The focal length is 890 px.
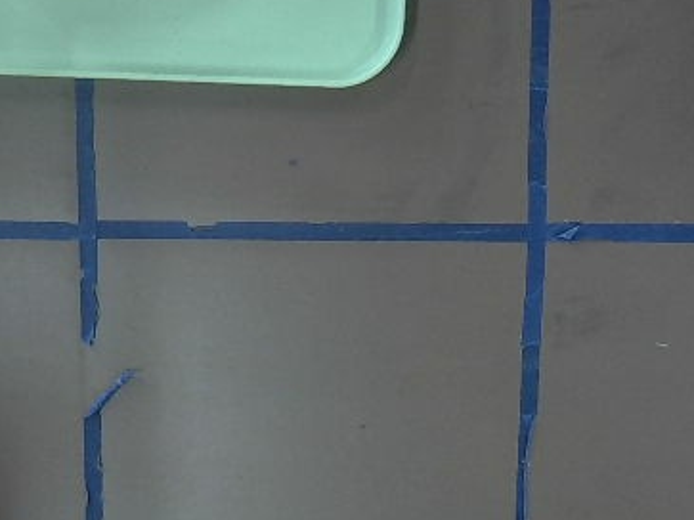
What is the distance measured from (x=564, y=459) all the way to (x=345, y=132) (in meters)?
0.220

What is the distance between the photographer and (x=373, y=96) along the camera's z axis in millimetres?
479

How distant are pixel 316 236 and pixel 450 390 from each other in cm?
11.4

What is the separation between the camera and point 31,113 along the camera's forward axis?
0.483 metres

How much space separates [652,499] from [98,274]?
336 mm

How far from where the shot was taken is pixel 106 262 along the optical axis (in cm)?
49.0

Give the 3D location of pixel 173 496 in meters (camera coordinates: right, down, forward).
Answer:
(-0.099, 0.134, 0.502)

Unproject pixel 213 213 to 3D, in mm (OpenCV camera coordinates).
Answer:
(-73, -25, 486)

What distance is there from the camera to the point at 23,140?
48.4cm

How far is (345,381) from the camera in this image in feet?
1.620

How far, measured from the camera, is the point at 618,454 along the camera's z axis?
495 millimetres

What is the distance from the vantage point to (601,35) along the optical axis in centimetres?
47.3

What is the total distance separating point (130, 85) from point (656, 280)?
11.97 inches

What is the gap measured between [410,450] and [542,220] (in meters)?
0.148

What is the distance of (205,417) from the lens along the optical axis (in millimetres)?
497

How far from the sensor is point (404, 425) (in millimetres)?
496

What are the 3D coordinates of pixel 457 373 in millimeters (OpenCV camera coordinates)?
(62, 64, 492)

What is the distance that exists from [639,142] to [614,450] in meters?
0.172
